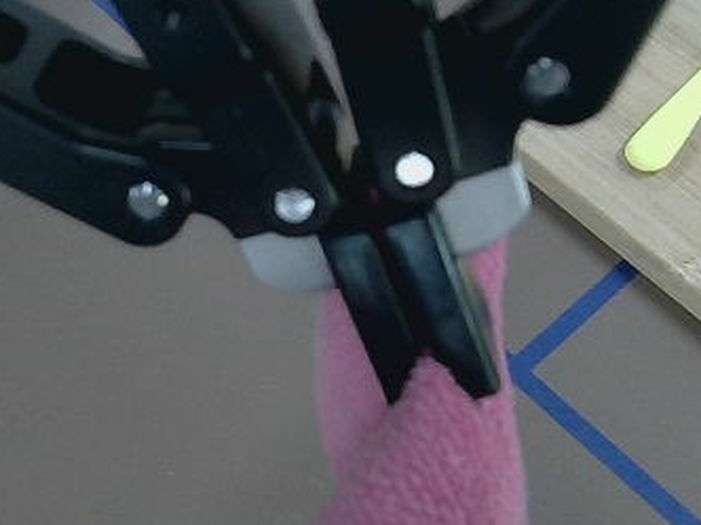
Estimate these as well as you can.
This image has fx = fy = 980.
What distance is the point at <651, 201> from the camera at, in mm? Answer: 483 mm
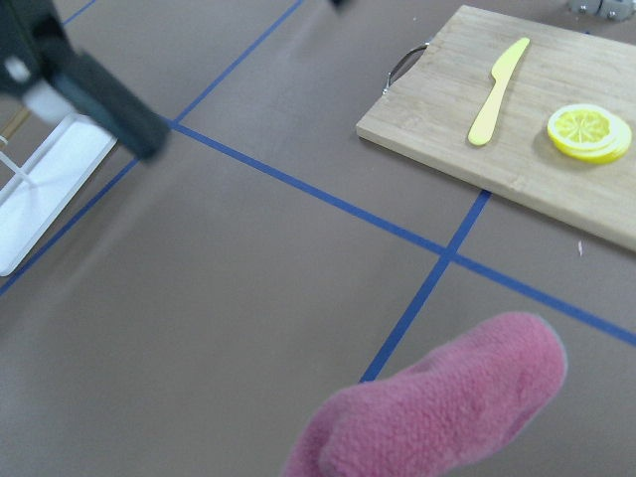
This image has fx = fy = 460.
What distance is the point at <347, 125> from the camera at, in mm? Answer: 541 mm
